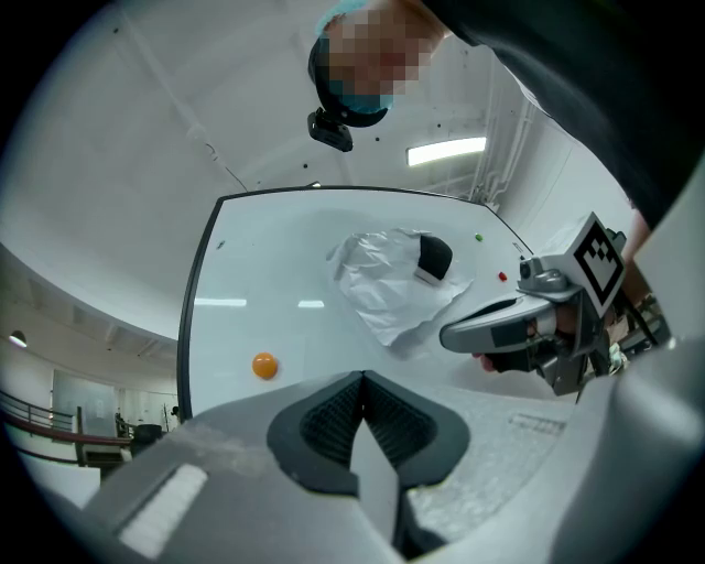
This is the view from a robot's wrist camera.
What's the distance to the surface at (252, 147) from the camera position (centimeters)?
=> Maybe 157.3 centimeters.
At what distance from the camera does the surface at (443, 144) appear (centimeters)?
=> Approximately 148.8 centimeters.
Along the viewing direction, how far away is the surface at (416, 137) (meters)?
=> Maybe 2.084 meters.
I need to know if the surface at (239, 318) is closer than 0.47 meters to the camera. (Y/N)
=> Y
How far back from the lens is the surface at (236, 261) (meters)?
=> 0.259 meters from the camera.
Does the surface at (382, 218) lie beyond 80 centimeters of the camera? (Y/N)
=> N
